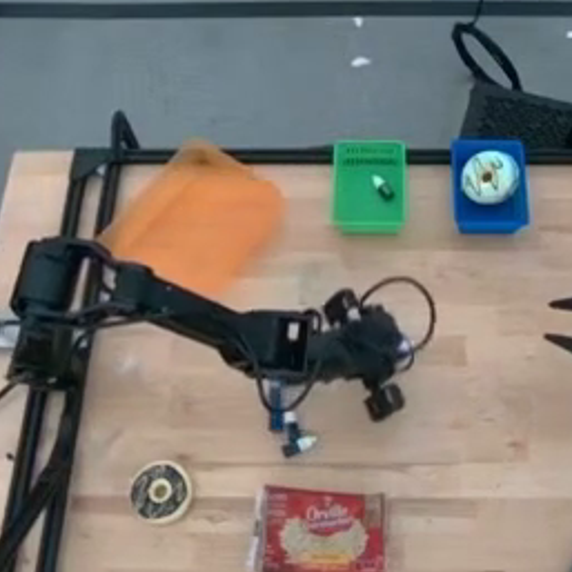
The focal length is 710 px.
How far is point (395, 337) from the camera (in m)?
0.888
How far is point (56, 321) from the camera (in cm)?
69.2
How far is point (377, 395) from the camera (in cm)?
91.7
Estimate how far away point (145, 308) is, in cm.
70.6
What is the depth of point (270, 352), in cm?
81.5
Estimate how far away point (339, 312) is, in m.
0.967
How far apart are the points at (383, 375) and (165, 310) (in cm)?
32.1
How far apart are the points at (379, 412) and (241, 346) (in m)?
0.223
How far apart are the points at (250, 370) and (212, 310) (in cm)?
9.2
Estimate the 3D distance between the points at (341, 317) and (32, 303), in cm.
40.6
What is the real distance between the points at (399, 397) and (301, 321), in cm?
16.8
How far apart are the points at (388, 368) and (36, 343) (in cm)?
43.8
